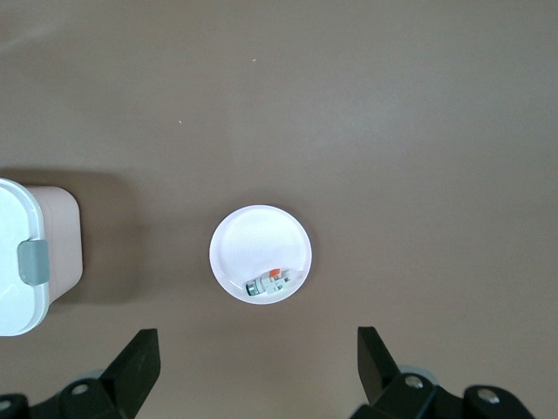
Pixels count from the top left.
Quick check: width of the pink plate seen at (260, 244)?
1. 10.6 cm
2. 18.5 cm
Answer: 2
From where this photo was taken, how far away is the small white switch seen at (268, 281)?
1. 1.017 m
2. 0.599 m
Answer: 2
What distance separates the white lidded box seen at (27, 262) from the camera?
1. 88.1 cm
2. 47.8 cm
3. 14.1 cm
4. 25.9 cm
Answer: 2
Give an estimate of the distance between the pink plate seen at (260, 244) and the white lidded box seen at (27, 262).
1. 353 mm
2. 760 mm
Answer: 1
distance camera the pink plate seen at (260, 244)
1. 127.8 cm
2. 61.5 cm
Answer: 2
